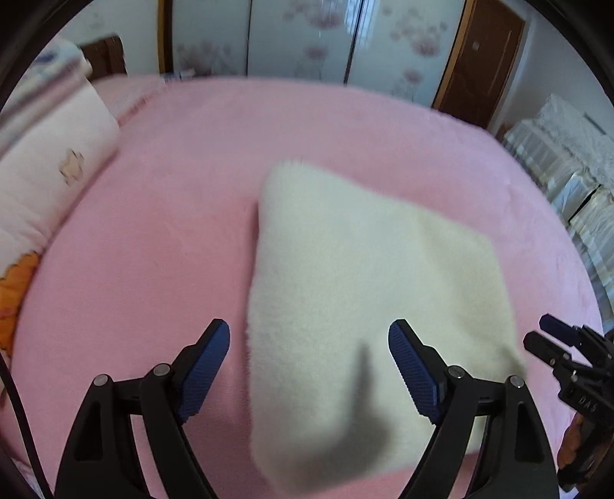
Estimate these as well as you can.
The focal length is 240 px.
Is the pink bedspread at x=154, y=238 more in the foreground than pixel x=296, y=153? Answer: yes
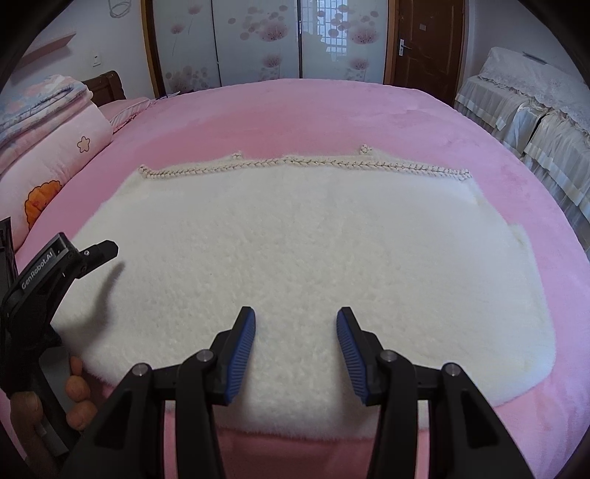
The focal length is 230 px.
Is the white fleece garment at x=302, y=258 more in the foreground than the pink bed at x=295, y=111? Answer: yes
